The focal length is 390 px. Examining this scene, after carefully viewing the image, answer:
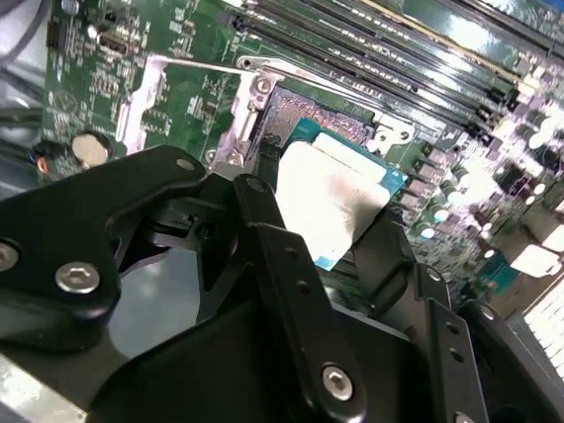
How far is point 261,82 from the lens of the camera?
20.1cm

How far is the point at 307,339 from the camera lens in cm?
6.5

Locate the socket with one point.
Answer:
(311, 118)

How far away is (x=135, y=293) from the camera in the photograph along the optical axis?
21.4cm

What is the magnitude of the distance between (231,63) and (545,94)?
0.167 metres

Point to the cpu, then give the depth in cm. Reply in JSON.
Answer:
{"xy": [330, 202], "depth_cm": 14.5}

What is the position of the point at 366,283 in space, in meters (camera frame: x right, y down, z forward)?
(0.030, 0.025, 0.138)

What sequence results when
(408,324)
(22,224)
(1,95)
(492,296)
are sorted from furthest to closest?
(492,296)
(1,95)
(408,324)
(22,224)

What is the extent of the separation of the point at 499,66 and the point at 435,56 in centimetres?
3.3

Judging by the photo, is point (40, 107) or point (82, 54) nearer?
point (82, 54)

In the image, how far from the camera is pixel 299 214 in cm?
14.8

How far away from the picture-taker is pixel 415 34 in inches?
7.47

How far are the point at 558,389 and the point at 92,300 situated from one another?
0.334 ft

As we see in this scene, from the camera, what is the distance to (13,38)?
216 millimetres

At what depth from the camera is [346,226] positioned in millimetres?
151

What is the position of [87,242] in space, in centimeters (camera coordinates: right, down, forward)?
(-3.4, 0.5, 6.9)

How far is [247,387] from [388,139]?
0.592 feet

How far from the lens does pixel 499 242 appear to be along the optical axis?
0.806 feet
